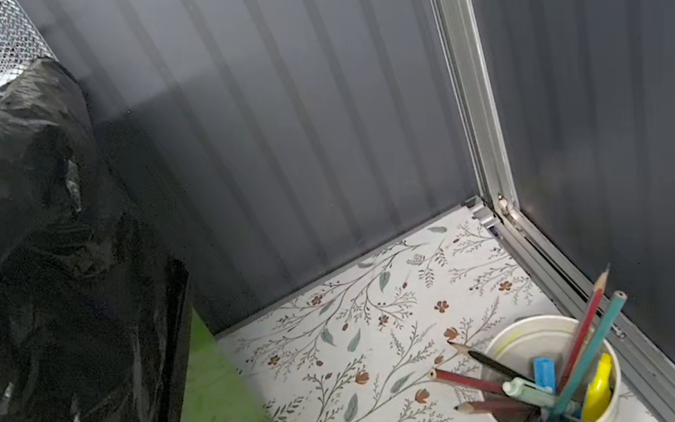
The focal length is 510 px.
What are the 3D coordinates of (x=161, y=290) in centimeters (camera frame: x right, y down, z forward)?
(-12.3, 5.3, 36.3)

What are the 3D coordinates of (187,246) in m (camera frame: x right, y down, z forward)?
(-0.189, 0.043, 0.653)

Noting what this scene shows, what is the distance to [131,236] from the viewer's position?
33.6cm

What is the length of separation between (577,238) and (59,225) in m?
0.487

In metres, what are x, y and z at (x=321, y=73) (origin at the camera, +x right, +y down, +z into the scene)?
(-0.017, -0.147, 0.588)

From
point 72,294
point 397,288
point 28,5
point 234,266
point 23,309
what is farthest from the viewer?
point 234,266

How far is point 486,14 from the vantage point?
52.1 centimetres

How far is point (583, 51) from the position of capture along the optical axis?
0.376m

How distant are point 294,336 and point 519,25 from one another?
1.362 feet

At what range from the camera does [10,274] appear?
8.67 inches

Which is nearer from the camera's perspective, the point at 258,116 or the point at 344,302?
the point at 258,116

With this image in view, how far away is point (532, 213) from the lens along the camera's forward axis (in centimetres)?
63.8

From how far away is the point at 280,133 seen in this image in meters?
0.610

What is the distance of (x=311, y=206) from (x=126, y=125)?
23.3 cm

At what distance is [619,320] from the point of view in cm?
49.7

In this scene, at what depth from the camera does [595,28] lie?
13.73 inches

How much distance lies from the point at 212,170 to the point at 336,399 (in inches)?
11.30

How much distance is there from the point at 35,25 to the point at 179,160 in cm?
17.8

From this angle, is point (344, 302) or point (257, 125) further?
point (344, 302)

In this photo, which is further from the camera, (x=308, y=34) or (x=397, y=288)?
(x=397, y=288)

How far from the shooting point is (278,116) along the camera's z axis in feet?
1.971

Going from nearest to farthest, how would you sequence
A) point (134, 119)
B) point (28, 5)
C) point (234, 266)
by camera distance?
point (28, 5), point (134, 119), point (234, 266)

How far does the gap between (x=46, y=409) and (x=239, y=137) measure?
0.422 meters
